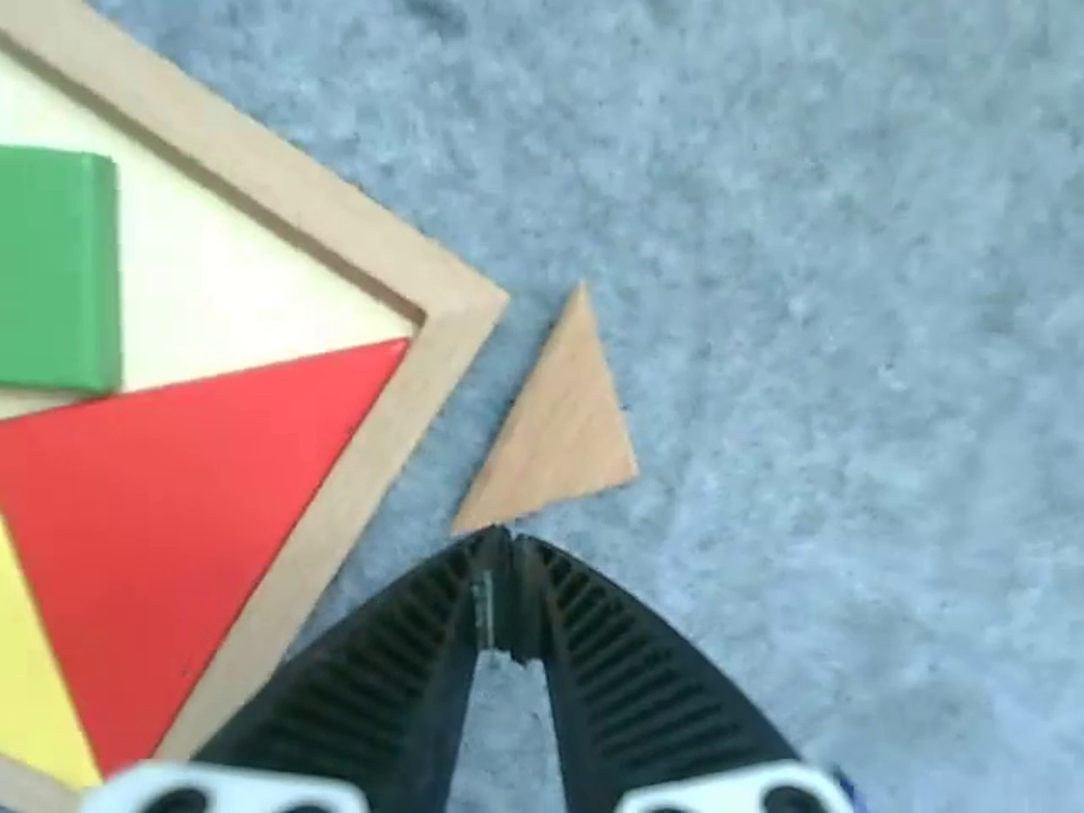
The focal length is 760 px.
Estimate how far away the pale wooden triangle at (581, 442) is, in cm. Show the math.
Physical size ≈ 2.5 cm
Opposite edges: (512, 406), (635, 471)
Size in pixels = √((635 − 512)² + (471 − 406)²) = 139 px
Distance from the camera = focal length × physical size / size in pixels = 760 × 2.5 / 139 = 13.7 cm
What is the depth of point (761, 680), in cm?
14.8
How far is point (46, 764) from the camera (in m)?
0.128
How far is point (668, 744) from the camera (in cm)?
8.3
